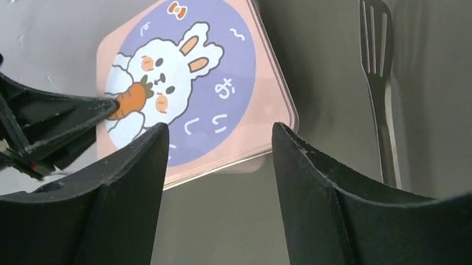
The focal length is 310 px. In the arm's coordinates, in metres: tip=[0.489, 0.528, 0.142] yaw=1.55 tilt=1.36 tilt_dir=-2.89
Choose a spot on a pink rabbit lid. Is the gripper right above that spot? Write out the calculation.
Pink rabbit lid: pixel (190, 65)
Spot straight below the gripper: (342, 151)
Error right in the picture ≈ -0.094 m
Error up in the picture ≈ 0.078 m
Picture right, in the arm's axes = (cos(yaw), sin(yaw)) = (cos(1.55), sin(1.55)) = (0.021, 1.000)
Picture up, in the arm's axes = (-sin(yaw), cos(yaw)) = (-1.000, 0.021)
Move = error right × picture right + error up × picture up = -0.094 × (0.021, 1.000) + 0.078 × (-1.000, 0.021) = (-0.080, -0.092) m
Target = tip + move = (0.489, 0.528) + (-0.080, -0.092) = (0.409, 0.436) m
Distance to move = √((-0.080)² + (-0.092)²) = 0.122 m
Lined up (within 0.02 m)? 0.122 ≥ 0.02, so no
